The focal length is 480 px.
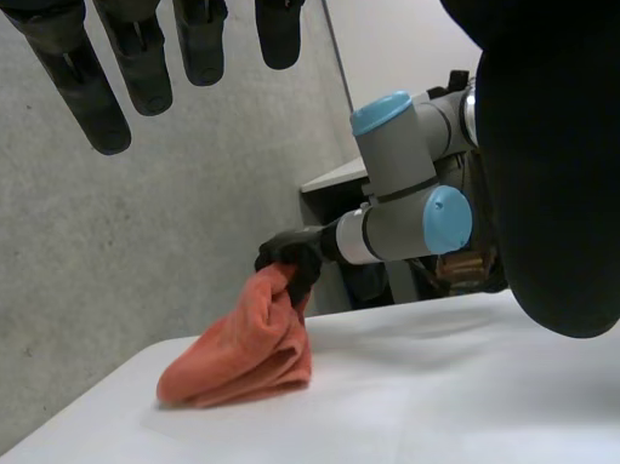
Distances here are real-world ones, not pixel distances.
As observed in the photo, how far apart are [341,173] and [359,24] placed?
1.126 m

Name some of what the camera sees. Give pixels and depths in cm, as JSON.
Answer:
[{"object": "towel", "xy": [245, 353], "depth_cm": 55.3}]

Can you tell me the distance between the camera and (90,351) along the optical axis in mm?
781

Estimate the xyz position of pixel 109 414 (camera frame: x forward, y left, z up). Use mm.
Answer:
(634, 276, -252)

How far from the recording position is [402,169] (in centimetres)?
50.7

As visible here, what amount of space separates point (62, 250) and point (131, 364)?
0.229 metres

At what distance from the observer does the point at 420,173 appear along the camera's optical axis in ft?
1.672

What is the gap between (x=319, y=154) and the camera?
2.093 m

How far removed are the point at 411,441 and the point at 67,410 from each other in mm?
553

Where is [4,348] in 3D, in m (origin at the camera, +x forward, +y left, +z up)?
(0.648, 0.432, -0.164)

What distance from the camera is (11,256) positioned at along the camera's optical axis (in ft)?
2.260

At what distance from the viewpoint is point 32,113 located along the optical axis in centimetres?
77.8

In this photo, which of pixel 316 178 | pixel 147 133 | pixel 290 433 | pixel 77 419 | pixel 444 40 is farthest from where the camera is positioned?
pixel 444 40

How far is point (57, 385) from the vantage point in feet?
2.330

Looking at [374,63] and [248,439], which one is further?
[374,63]

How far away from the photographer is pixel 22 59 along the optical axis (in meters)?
0.784

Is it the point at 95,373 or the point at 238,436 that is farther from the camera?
the point at 95,373

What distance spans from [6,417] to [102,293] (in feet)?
0.838
